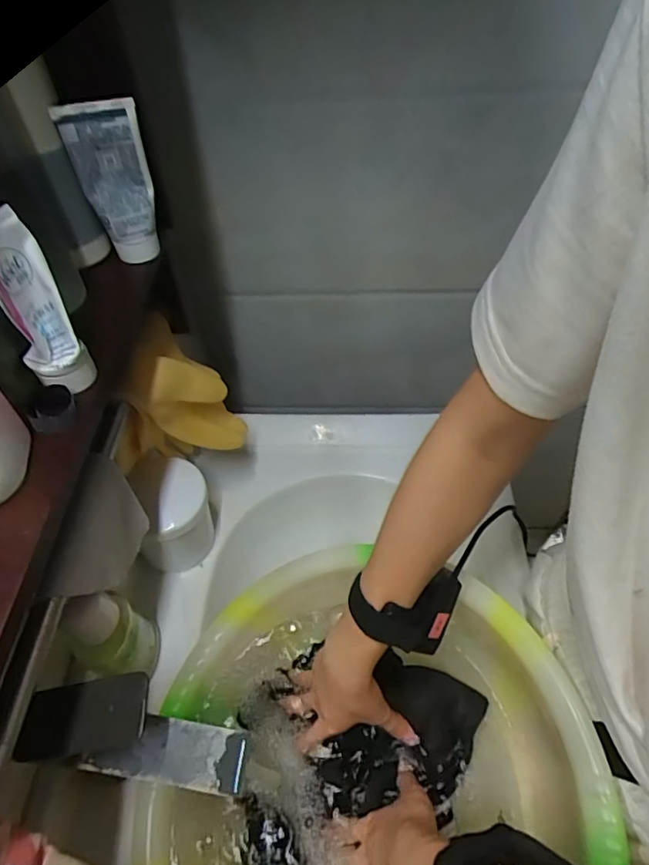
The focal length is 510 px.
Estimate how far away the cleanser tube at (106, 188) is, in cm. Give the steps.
Endpoints: (91, 101), (128, 264)
True size: about 12.2 cm
Size in the image = sqrt((128 - 91)^2 + (264 - 101)^2) = 167 px
Distance from the camera = focal length * true size / size in the image = 510 * 12.2 / 167 = 37.3 cm
